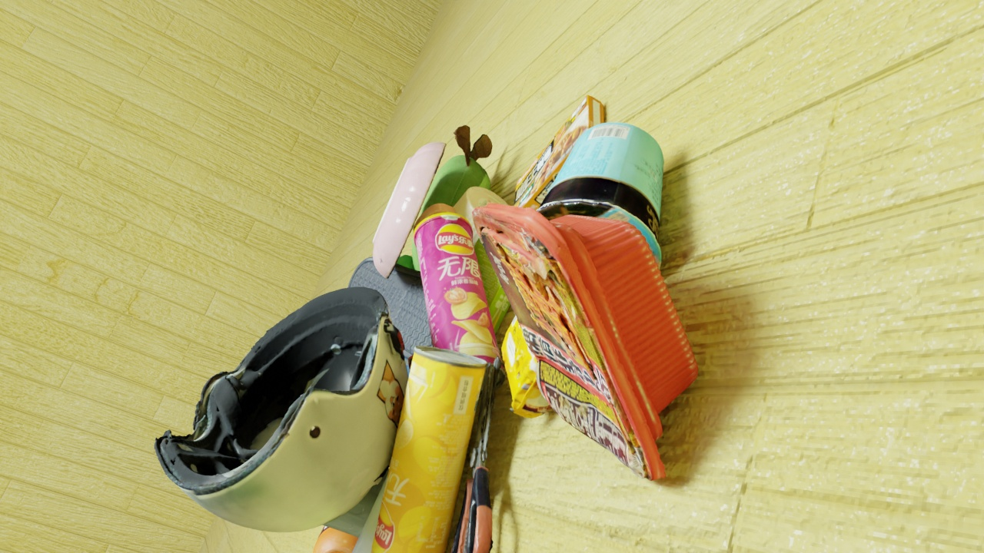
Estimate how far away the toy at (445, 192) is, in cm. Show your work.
Edges: (478, 138), (416, 271)
Physical size across the view ~ 22.0 cm
Size in the image = sqrt((478 - 416)**2 + (271 - 138)**2) = 147 px
Focal length ~ 710 px
Depth = focal length * physical size / size in the image = 710 * 22.0 / 147 = 106.3 cm
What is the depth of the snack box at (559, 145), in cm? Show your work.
Edges: (600, 100), (517, 206)
Physical size across the view ~ 15.8 cm
Size in the image = sqrt((600 - 517)**2 + (206 - 100)**2) = 135 px
Depth = focal length * physical size / size in the image = 710 * 15.8 / 135 = 83.1 cm
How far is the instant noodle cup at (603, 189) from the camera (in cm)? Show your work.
Edges: (538, 207), (662, 259)
Physical size across the view ~ 11.0 cm
Size in the image = sqrt((662 - 538)**2 + (259 - 207)**2) = 134 px
Depth = focal length * physical size / size in the image = 710 * 11.0 / 134 = 58.3 cm
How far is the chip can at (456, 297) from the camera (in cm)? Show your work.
Edges: (452, 208), (493, 391)
Physical size across the view ~ 20.5 cm
Size in the image = sqrt((493 - 452)**2 + (391 - 208)**2) = 188 px
Depth = focal length * physical size / size in the image = 710 * 20.5 / 188 = 77.4 cm
